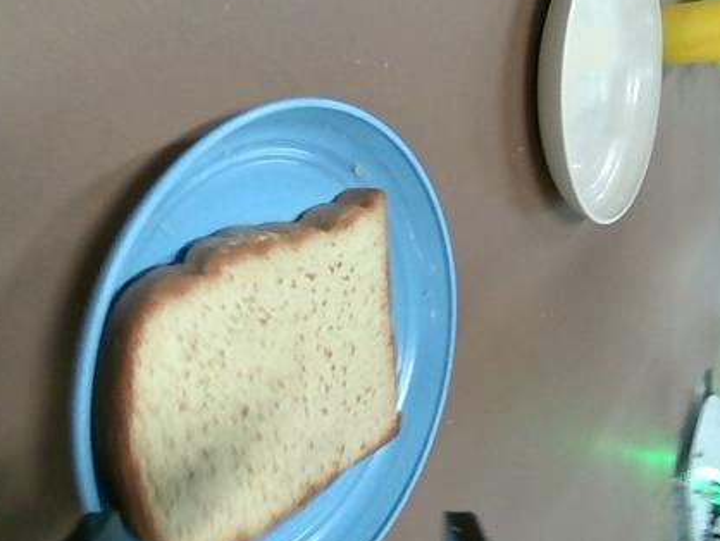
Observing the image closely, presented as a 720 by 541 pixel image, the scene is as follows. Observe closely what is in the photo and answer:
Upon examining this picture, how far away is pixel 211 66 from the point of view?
0.235 metres

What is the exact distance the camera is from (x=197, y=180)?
225 millimetres

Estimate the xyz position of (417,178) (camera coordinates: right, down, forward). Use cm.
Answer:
(2.5, -4.1, 30.0)

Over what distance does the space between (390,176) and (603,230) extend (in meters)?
0.343

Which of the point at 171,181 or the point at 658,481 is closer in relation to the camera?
the point at 171,181

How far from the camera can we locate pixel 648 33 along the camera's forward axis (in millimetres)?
544

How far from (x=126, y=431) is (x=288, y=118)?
12.4 centimetres

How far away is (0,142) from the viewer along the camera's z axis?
17.9cm

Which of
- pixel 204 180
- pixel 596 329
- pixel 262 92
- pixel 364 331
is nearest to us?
pixel 204 180

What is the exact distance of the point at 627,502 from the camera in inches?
29.50

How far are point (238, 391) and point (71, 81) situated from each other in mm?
112

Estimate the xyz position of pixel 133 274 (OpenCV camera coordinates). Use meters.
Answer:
(-0.072, 0.001, 0.209)

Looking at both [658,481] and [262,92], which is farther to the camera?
[658,481]

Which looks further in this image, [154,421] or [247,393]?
[247,393]

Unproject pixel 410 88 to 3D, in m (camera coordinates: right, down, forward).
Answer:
(0.025, -0.090, 0.333)

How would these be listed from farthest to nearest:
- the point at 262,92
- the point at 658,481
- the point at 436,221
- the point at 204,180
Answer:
the point at 658,481, the point at 436,221, the point at 262,92, the point at 204,180

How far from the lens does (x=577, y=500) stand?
609mm

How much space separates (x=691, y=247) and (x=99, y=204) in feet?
2.639

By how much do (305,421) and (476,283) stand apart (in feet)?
0.600

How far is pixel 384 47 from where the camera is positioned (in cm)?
31.3

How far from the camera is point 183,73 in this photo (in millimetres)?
226

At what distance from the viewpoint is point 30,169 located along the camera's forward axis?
18.7 centimetres

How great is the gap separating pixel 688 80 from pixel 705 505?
60.7cm
